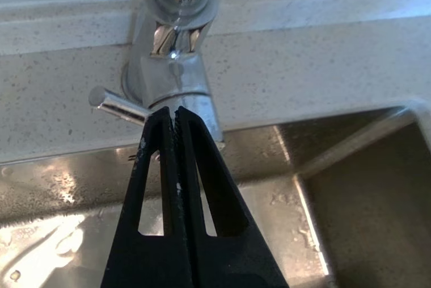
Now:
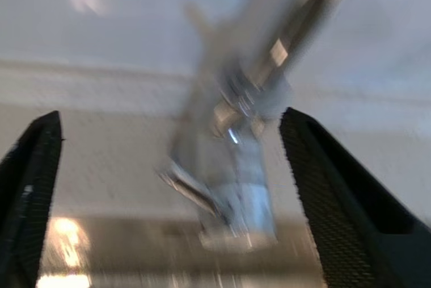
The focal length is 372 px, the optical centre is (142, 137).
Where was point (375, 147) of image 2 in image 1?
[321, 41]
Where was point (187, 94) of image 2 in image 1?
[127, 18]
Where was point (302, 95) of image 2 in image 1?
[239, 0]
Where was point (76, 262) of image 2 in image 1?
[58, 200]
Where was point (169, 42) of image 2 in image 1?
out of view
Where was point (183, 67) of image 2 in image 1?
out of view
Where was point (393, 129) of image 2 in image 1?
[337, 20]
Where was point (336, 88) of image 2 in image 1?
out of view
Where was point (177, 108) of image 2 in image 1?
[121, 35]
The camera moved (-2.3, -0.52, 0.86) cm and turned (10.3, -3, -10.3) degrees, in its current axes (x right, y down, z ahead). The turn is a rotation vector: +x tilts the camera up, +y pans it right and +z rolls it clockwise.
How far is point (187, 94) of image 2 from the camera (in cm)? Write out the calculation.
Same point in image 1: (127, 18)
Lens distortion: small
Without the rotation = (127, 18) rotated by (-10.3, 3, 10.3) degrees = (161, 89)
Disparity in x = 161 - 187 = -26 px
Pixels from centre = 161 - 142 = 19 px
Depth = (focal length × move right - pixels from centre × move ahead) / disparity = (372 × (-2.3) - 19 × 0.86) / (-26) = (-855.6 - 16.34) / (-26) = -871.94 / (-26) = 33.5 cm
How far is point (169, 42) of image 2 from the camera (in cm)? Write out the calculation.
Same point in image 1: out of view, so can't triangulate
Depth ≈ 28.0 cm
